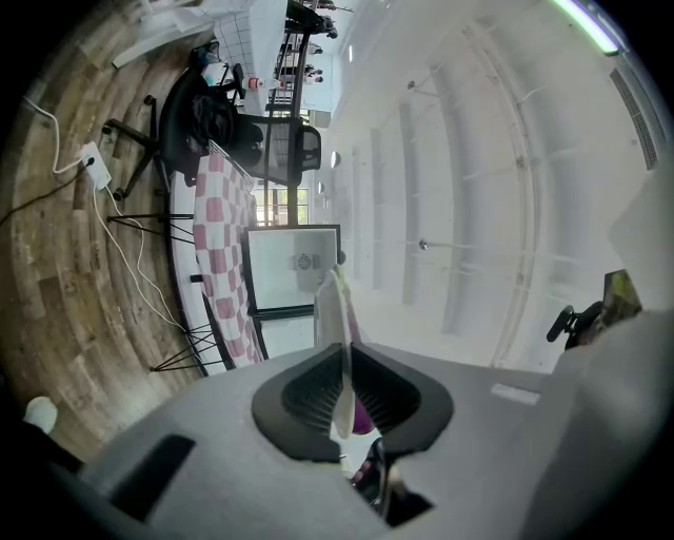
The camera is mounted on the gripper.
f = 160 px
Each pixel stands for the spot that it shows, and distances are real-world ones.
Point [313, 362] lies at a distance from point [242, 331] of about 0.738 m.
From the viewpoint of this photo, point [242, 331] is 0.629 m away.
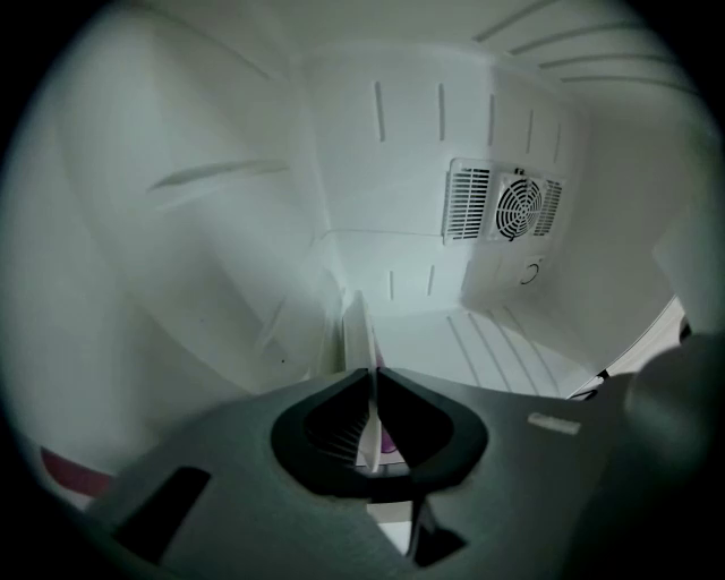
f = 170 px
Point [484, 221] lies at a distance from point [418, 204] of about 0.104 m.
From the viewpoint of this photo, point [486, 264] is 0.248 m away.
